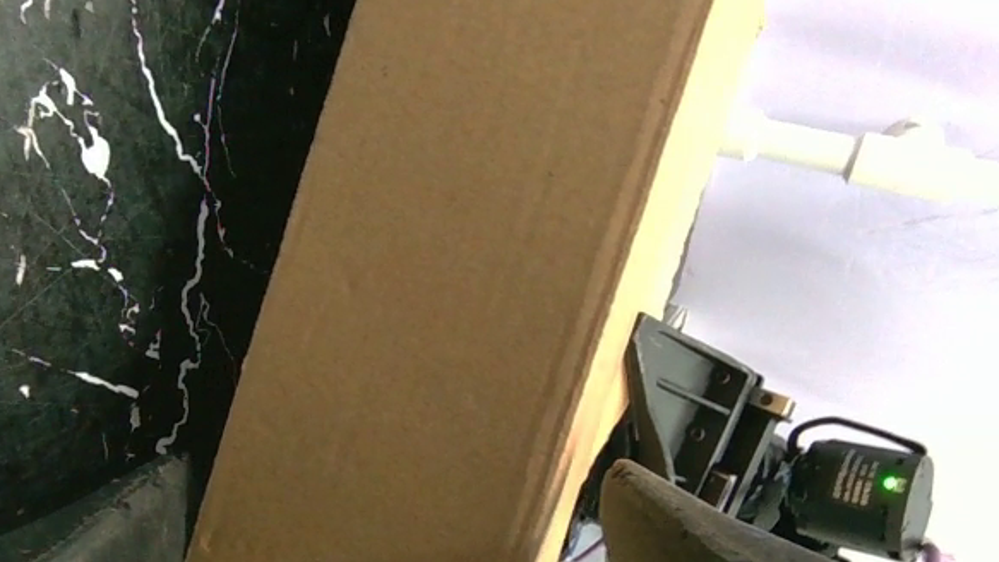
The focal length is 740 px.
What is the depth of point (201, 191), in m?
0.153
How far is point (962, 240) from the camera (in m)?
0.647
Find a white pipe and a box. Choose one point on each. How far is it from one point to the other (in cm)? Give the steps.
White pipe: pixel (903, 160), depth: about 47.7 cm
Box: pixel (530, 100), depth: about 11.9 cm
Offset across the image: about 31.9 cm
Depth offset = 47.7 - 11.9 = 35.8 cm
Distance = sqrt(offset across the image^2 + depth offset^2) = sqrt(31.9^2 + 35.8^2) = 48.0 cm
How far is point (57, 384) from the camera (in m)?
0.137
